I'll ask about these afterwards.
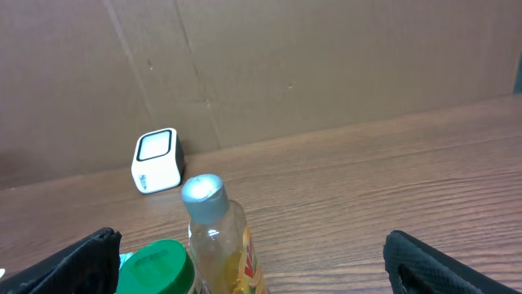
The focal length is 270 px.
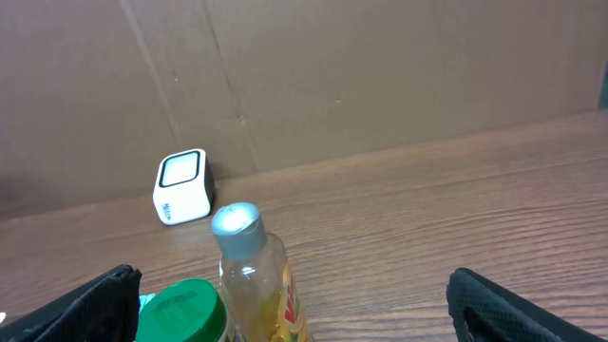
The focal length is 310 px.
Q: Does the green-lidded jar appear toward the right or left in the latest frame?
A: left
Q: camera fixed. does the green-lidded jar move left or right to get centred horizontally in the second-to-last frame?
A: right
